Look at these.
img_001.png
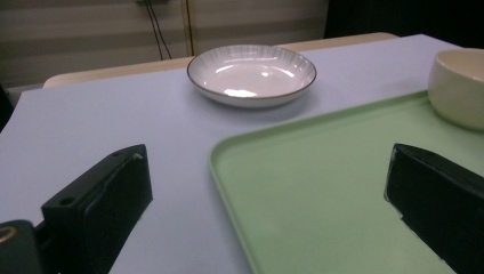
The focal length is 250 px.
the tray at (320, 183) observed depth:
23 cm
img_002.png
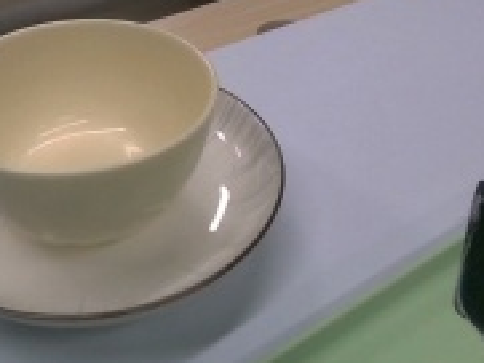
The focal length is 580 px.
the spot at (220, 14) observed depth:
51 cm
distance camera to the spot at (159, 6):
193 cm
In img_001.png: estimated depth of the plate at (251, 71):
40 cm
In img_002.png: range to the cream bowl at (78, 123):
31 cm
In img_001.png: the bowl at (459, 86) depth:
27 cm
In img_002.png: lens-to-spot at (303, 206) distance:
30 cm
